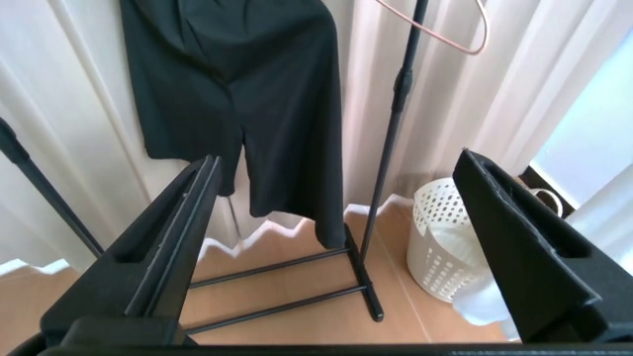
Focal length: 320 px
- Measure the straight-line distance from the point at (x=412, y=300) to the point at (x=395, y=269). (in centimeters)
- roughly 12.8 cm
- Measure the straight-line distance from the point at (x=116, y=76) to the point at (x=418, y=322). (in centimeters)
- roughly 113.9 cm
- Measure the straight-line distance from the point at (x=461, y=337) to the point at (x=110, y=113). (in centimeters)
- roughly 123.8 cm
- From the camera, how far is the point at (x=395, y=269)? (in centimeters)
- Somewhere near 122.9 cm.
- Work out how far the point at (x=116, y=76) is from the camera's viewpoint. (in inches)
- Looks like 27.8 in.
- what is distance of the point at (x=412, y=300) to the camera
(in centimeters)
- Somewhere near 114.5 cm.
